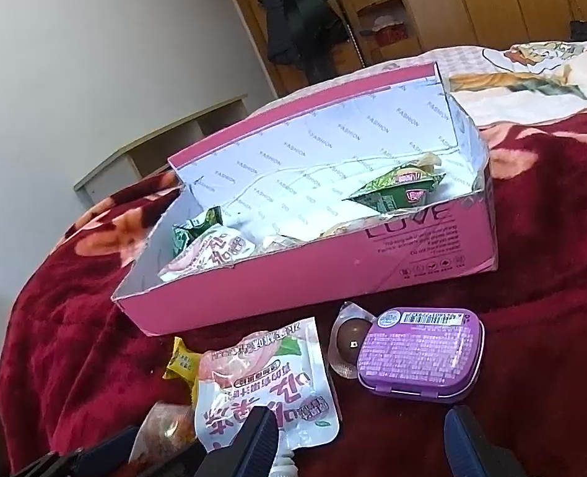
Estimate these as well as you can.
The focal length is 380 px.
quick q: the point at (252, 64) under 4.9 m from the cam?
Yes.
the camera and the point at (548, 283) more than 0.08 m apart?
Yes.
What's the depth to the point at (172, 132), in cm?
179.4 cm, roughly.
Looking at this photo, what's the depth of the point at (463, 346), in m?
I'd say 0.150 m.
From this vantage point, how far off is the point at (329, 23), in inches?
Around 115.6 in.
